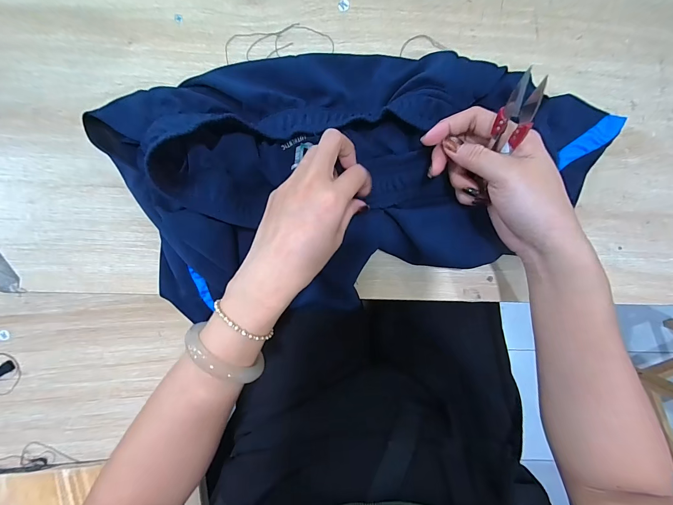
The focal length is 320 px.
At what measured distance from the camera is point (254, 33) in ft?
1.07

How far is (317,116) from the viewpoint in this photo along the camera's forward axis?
1.009 ft

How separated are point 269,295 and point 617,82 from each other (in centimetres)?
41.1

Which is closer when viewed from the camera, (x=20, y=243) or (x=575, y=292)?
(x=575, y=292)

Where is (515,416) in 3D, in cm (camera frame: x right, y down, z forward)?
(22.3, 20.5, 40.0)

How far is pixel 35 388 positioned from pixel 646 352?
5.456 feet

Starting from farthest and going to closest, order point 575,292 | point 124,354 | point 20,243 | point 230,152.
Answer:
point 124,354, point 20,243, point 230,152, point 575,292

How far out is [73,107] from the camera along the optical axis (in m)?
0.32

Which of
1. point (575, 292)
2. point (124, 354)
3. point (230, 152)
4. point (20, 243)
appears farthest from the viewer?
point (124, 354)

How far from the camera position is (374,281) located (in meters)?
0.34

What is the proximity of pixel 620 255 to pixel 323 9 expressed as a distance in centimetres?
40.2

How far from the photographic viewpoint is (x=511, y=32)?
32.7 cm

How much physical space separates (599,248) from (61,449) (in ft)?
2.16

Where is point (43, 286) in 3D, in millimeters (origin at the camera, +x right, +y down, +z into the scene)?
(-310, 36, 340)

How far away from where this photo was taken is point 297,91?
1.031 feet

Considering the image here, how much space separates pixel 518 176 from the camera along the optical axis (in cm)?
23.4

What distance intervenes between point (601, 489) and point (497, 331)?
0.19 meters

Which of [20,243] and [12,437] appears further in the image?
[12,437]

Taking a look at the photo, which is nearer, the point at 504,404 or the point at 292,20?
the point at 292,20

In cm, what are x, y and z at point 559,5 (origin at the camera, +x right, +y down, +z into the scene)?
(22.7, -25.1, 32.6)

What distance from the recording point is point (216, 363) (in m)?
0.25

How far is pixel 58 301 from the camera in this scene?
0.38 metres

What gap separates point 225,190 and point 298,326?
19.5cm
